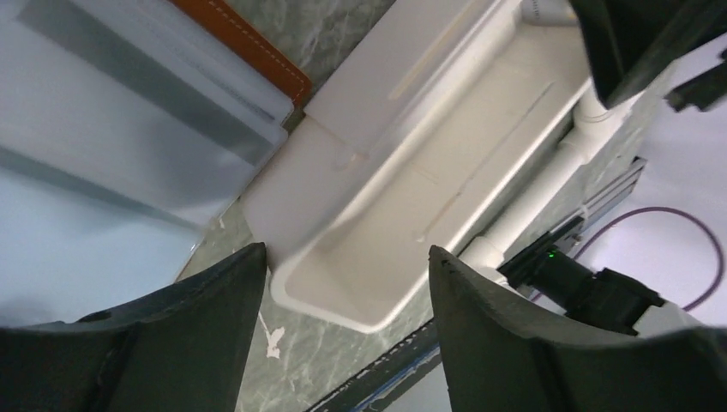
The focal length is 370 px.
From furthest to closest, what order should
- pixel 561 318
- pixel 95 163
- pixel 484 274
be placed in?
pixel 484 274 > pixel 95 163 > pixel 561 318

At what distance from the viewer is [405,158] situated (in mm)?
228

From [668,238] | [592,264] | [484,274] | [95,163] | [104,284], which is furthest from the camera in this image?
[592,264]

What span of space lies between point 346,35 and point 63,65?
0.111 meters

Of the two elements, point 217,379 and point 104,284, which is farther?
point 104,284

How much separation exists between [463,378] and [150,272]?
137 mm

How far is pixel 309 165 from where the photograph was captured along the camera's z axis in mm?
162

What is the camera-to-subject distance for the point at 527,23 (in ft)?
0.775

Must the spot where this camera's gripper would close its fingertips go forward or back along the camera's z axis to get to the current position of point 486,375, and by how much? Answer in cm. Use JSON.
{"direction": "back", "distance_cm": 7.0}

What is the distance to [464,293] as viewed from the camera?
0.317 ft

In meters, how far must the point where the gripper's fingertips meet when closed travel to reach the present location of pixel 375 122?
0.054

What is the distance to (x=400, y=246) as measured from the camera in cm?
21.8

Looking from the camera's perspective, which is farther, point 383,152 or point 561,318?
point 383,152

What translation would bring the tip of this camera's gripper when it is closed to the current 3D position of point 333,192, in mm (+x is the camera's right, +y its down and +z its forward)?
(-5, -24, 0)

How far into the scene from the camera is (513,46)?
0.237 metres

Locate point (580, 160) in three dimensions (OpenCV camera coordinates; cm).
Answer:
(21.7, -4.7, 36.5)

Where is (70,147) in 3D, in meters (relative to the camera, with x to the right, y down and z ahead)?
(-0.096, -0.020, 0.121)

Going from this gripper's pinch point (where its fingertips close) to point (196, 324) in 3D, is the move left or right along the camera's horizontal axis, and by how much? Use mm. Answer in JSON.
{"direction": "left", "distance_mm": 33}

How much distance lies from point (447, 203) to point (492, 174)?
2.9 cm

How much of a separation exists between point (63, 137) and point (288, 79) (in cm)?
8.4

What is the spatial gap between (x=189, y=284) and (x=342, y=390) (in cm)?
31.3

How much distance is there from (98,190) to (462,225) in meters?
0.169

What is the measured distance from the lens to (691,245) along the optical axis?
0.618 meters

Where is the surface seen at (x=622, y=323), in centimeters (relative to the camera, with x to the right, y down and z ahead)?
(29.0, 12.8, 40.8)

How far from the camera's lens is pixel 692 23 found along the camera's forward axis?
0.412ft

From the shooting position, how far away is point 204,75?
13.1 cm

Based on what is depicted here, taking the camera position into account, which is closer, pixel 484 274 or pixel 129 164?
pixel 129 164
